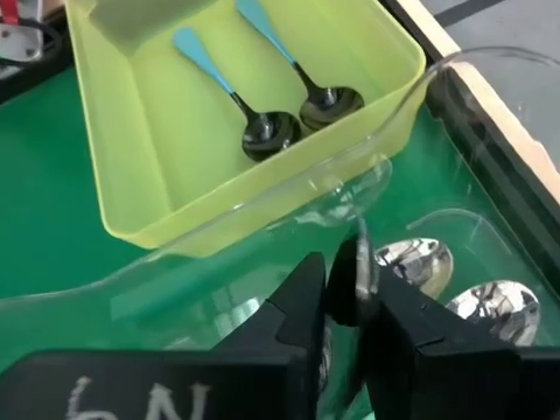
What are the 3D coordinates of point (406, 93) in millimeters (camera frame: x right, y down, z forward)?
(62, -57, 181)

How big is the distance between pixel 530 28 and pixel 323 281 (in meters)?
1.46

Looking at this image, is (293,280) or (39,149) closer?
(293,280)

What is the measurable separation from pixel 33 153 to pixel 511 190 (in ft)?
1.26

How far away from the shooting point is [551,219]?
0.18 m

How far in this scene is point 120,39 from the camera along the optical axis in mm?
348

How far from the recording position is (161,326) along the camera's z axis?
0.803 feet

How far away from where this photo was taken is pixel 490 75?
0.23 metres

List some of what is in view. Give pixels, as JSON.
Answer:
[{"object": "spoon", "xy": [362, 253]}]

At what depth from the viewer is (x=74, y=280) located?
0.925 feet

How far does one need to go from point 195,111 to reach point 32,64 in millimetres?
197

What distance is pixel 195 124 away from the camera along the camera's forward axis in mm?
304

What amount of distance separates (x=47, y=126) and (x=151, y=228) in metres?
0.25

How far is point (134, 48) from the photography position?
0.36 meters

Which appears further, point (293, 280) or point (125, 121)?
point (125, 121)

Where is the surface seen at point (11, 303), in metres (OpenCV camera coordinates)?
(-0.197, 0.069, 0.292)

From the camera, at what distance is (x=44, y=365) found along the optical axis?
0.04m

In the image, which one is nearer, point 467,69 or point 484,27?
point 467,69
